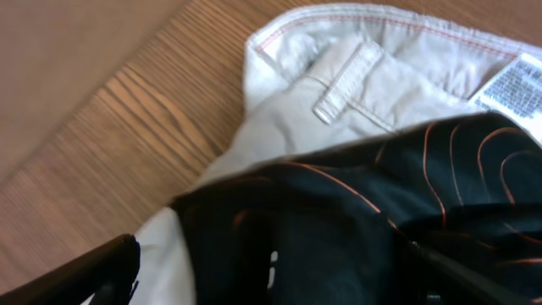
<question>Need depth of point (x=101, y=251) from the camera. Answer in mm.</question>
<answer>Approx. 77 millimetres</answer>
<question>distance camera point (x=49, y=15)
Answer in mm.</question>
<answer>Approx. 179 millimetres</answer>
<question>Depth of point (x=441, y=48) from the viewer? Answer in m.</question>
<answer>Approx. 0.150 metres</answer>
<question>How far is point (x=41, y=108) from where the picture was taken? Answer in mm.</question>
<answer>Approx. 214 millimetres</answer>
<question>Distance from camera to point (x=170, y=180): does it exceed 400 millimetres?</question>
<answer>No</answer>
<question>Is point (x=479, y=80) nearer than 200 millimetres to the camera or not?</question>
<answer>Yes</answer>
